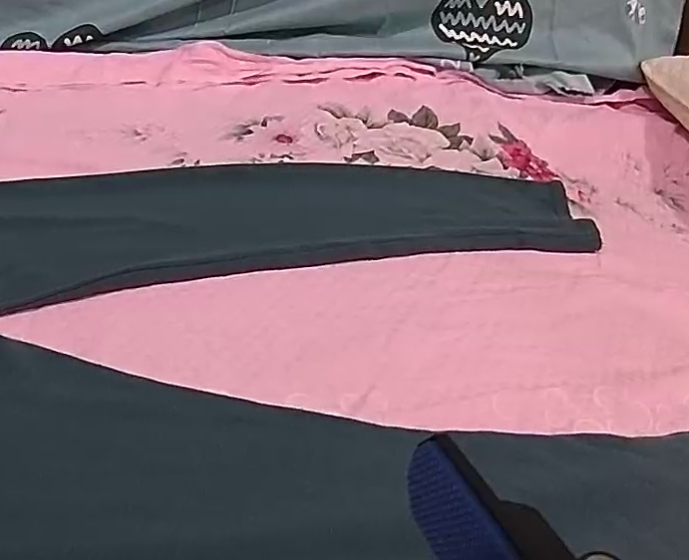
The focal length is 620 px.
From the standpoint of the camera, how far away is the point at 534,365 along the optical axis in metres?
0.35

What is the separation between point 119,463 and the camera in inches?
9.49

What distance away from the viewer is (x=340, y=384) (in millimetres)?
313

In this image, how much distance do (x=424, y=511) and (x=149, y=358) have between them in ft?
0.76

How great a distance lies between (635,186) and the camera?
0.65 m

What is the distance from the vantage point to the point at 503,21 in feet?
2.51

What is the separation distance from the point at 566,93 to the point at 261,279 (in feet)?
1.89

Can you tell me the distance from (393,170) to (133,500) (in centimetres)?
35.9

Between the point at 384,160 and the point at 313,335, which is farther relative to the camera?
the point at 384,160

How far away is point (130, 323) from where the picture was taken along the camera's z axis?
0.33m

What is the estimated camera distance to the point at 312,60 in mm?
698

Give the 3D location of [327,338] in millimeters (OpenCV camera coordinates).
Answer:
(-9, 32, 342)

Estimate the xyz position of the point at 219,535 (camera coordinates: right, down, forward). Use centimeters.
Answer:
(-4.3, 9.9, 21.9)

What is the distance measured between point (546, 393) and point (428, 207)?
0.644 feet

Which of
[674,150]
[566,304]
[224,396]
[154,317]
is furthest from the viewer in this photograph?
[674,150]

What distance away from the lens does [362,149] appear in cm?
55.5

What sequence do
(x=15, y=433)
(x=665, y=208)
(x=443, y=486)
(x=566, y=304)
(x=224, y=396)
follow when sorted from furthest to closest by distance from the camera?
(x=665, y=208), (x=566, y=304), (x=224, y=396), (x=15, y=433), (x=443, y=486)

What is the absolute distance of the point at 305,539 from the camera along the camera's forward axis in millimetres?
223

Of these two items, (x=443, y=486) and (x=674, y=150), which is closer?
(x=443, y=486)

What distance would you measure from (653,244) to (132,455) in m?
0.50

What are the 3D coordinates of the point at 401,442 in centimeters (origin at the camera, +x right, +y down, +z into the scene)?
(2.9, 7.3, 27.6)

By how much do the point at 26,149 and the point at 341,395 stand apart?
382 millimetres

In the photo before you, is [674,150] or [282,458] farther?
[674,150]
